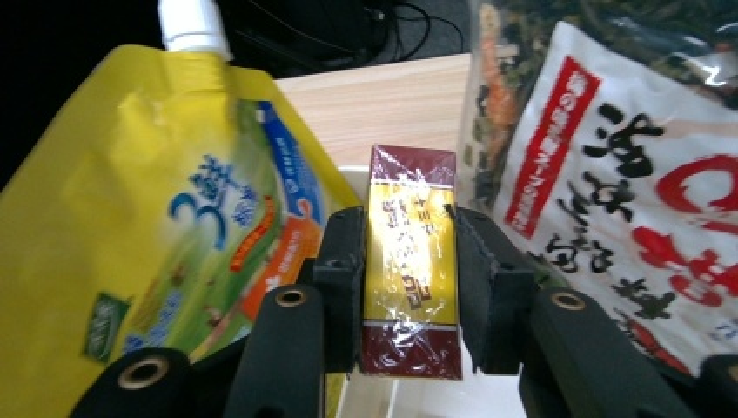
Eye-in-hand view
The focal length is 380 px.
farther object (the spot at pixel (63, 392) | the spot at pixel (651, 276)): spot at pixel (651, 276)
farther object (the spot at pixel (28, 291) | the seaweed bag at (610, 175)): seaweed bag at (610, 175)
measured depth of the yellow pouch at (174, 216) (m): 0.117
